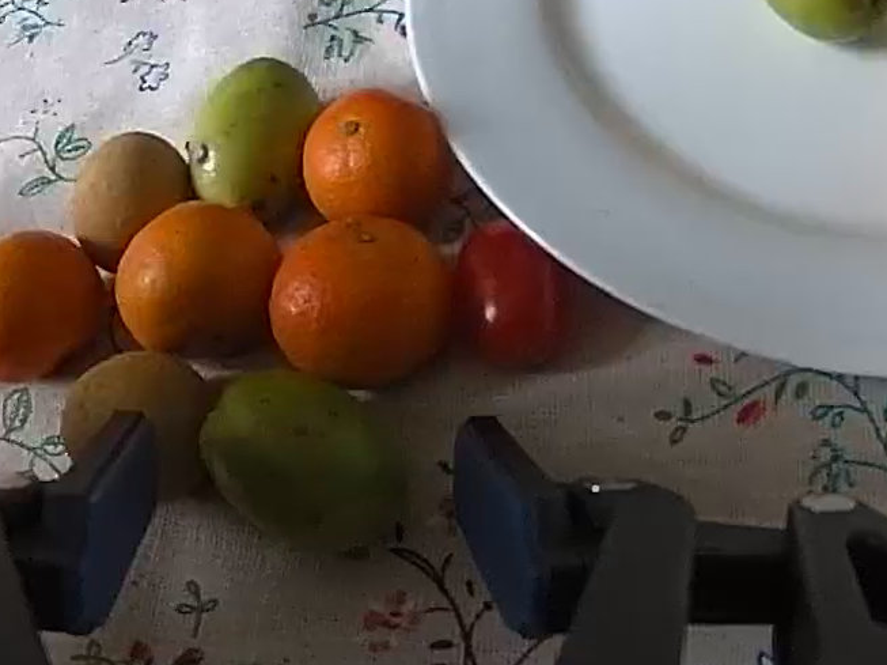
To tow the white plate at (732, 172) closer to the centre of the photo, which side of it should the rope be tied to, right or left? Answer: Left
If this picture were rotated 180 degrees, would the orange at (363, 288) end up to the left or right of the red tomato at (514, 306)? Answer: Right
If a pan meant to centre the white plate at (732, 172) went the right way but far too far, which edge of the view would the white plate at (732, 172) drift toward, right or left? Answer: Left
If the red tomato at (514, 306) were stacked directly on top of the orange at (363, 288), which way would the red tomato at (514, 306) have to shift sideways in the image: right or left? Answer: Left
